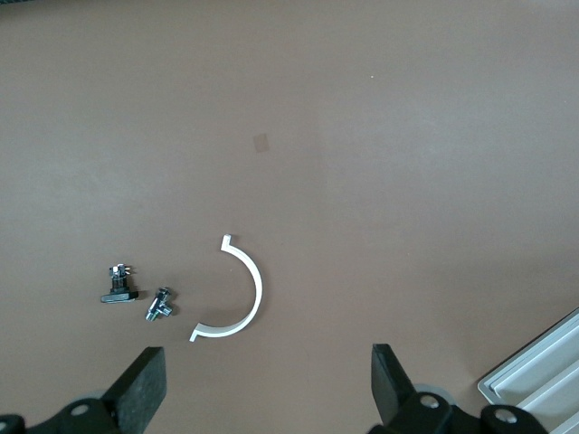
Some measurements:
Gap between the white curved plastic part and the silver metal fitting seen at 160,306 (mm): 47 mm
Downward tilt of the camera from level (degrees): 86°
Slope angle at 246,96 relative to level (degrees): 0°
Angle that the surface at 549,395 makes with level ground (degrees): 58°
